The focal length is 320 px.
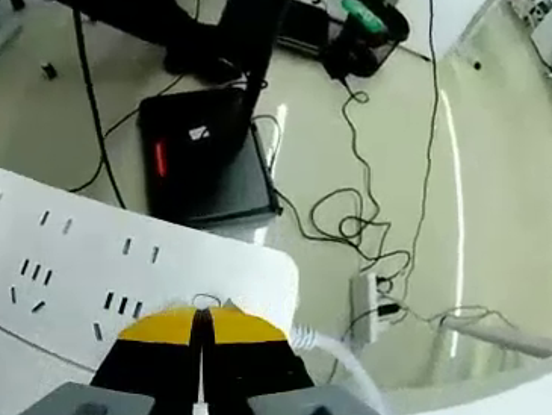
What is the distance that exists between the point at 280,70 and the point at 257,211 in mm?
606

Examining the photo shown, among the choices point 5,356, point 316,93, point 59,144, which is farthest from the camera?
point 316,93

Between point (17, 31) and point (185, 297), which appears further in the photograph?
point (17, 31)

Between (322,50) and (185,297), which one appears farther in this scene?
(322,50)

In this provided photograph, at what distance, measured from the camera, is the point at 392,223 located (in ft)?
3.457

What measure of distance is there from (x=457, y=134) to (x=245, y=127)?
1.102m

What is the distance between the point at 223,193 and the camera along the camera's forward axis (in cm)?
87.2

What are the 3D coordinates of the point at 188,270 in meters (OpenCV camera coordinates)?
(-0.035, 0.027, 0.128)

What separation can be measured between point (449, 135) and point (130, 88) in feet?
4.483

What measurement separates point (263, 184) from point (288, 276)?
0.782 meters

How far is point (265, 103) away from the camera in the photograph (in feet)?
3.563

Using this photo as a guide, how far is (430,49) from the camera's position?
53.97 inches

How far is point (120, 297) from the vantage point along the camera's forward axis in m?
0.115

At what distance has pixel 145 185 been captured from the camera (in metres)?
0.887

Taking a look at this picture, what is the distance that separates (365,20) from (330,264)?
823 mm

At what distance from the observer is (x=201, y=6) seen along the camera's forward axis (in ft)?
4.071

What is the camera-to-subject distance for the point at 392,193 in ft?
3.597

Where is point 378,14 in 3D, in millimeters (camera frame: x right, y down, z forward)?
(449, -721, 1046)

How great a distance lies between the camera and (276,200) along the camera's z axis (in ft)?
2.984

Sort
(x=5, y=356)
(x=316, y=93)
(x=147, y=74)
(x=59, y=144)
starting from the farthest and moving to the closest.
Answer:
(x=316, y=93) > (x=147, y=74) > (x=59, y=144) > (x=5, y=356)

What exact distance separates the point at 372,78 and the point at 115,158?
1090 millimetres

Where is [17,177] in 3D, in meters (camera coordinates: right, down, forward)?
(-0.123, -0.011, 0.116)
